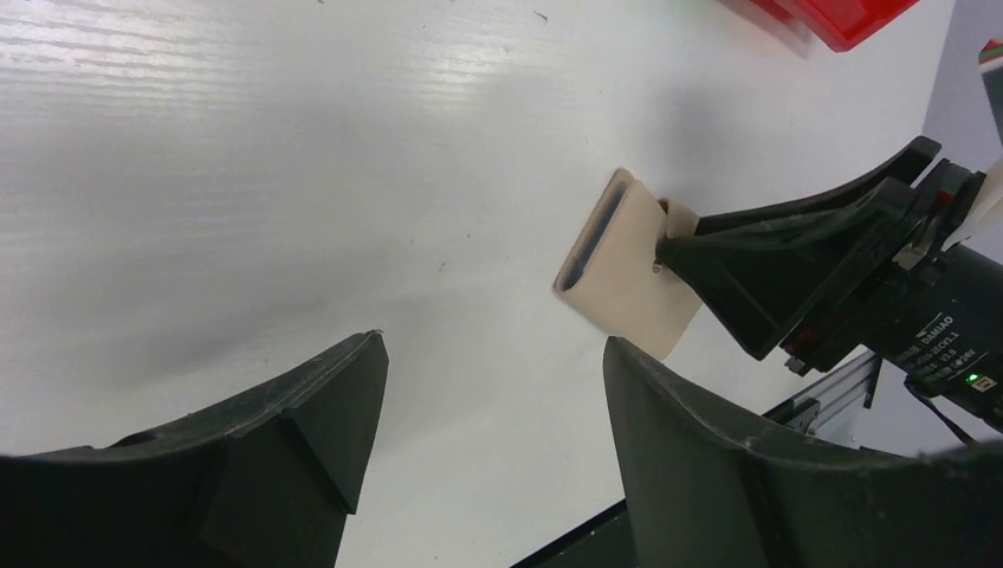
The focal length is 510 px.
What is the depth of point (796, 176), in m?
0.413
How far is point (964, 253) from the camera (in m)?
0.205
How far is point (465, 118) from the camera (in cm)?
21.3
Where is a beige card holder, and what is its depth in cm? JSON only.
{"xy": [635, 301], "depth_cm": 30.3}
